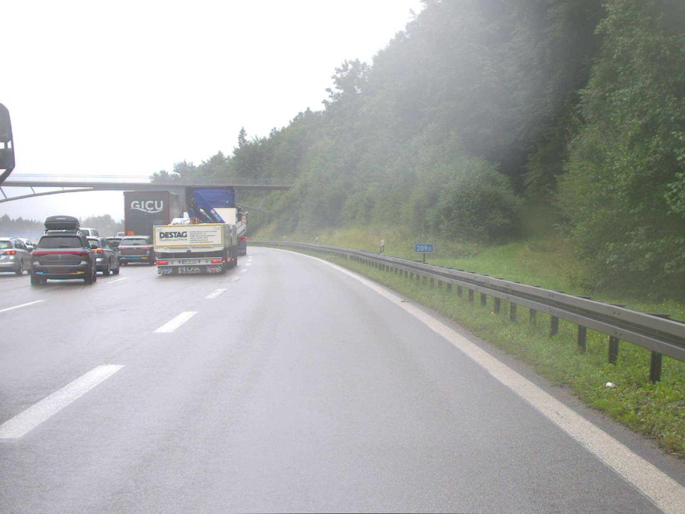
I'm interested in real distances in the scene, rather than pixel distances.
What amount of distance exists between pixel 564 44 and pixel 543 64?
9847 mm

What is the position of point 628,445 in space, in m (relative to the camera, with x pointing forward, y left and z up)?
(10.68, -2.08, -1.36)

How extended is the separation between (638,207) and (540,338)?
14.5m

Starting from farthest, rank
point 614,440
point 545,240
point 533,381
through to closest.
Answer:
point 545,240, point 533,381, point 614,440

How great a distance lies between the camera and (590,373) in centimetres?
1491

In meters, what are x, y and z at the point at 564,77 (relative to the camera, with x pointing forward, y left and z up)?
(74.69, -11.33, 9.06)

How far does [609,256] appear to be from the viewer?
40.6 meters

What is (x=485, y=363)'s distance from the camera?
17.3 m

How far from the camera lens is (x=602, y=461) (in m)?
9.83

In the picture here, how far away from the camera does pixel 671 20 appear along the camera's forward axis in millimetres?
32910

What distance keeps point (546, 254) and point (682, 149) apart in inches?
1436

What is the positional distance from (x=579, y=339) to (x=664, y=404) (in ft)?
25.9

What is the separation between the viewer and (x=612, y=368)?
15.5 m

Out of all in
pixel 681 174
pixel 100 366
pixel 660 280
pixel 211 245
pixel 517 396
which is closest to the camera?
pixel 517 396

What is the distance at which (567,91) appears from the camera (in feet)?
240

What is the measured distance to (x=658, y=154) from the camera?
1317 inches

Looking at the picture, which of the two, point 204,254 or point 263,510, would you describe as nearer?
point 263,510

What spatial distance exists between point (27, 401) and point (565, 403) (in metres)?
4.87

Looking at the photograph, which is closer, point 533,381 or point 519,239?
point 533,381

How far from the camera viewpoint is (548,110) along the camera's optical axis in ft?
258

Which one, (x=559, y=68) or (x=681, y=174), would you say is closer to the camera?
(x=681, y=174)

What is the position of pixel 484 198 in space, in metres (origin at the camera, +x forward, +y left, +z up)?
(74.89, -7.26, 3.00)

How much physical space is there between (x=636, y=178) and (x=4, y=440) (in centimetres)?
2518
